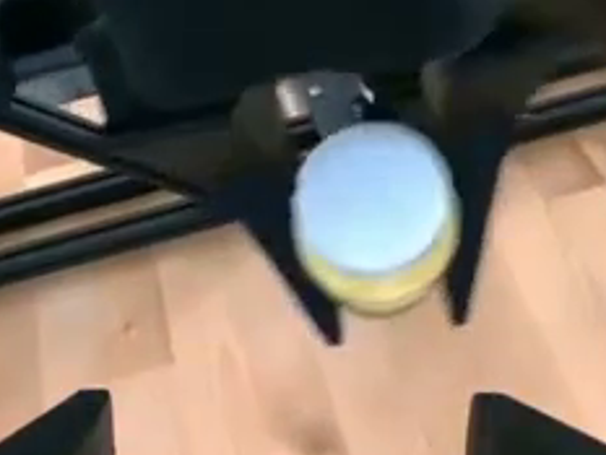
### Width of the white cap at (370, 191) greater than 40 millimetres?
No

